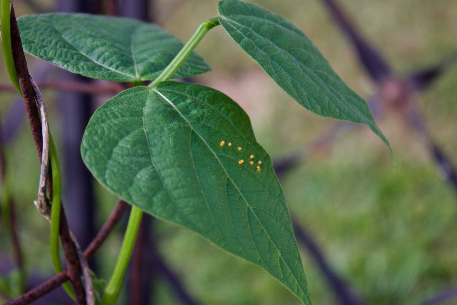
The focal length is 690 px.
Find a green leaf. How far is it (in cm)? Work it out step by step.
Location: (105, 45)
Edges: (20, 32), (209, 68)
Apparent span = √((209 - 20)² + (68 - 32)²) = 192 px
True span ≈ 7.8 cm
Distance = focal length × true span / apparent span = 690 × 7.8 / 192 = 28.0 cm
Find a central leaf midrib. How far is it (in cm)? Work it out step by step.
Location: (232, 183)
Edges: (154, 87), (305, 294)
Apparent span = √((305 - 154)² + (294 - 87)²) = 256 px
True span ≈ 9.0 cm
Distance = focal length × true span / apparent span = 690 × 9.0 / 256 = 24.3 cm
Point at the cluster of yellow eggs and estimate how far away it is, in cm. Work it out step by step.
Location: (242, 160)
Edges: (221, 141), (259, 167)
Apparent span = √((259 - 221)² + (167 - 141)²) = 46 px
True span ≈ 1.6 cm
Distance = focal length × true span / apparent span = 690 × 1.6 / 46 = 24.0 cm
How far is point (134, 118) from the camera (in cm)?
23.8
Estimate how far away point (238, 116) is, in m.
0.26
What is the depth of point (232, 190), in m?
0.24
